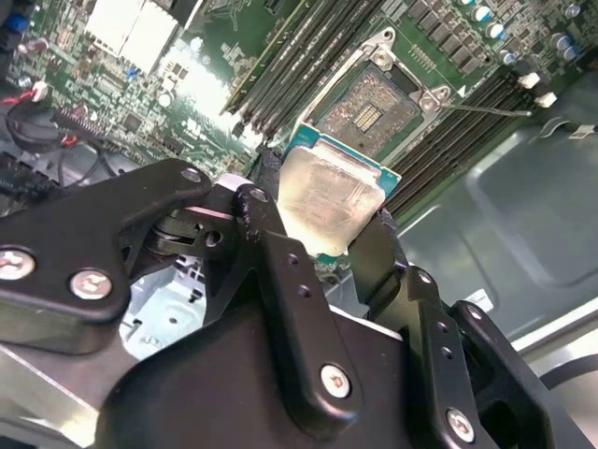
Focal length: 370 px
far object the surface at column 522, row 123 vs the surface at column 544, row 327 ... the surface at column 522, row 123
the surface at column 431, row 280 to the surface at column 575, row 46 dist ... 0.218 m
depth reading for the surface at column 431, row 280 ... 0.120 m
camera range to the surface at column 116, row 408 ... 0.051 m
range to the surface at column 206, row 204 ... 0.106 m
